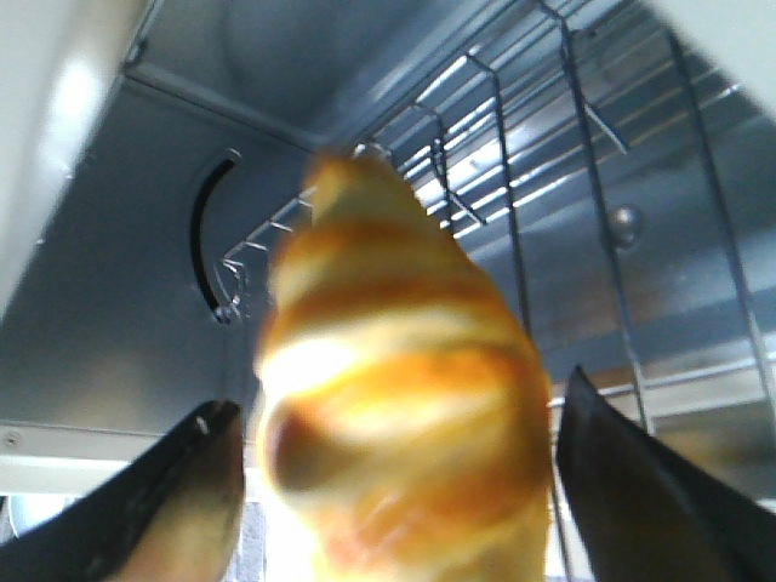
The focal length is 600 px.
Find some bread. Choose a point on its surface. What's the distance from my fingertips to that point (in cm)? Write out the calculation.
Where the fingertips would meet: at (399, 440), depth ≈ 11.7 cm
Bread: at (405, 433), depth ≈ 11.4 cm
Forward = object depth - fingertip depth = 11.4 - 11.7 = -0.3 cm
Right of the fingertips ≈ 0.1 cm
Down from the fingertips ≈ -0.2 cm
Straight-line distance = sqrt(forward^2 + right^2 + down^2) = sqrt((-0.3)^2 + 0.1^2 + (-0.2)^2) = 0.4 cm
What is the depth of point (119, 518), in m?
0.075
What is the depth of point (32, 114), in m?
0.126
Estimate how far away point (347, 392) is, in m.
0.120
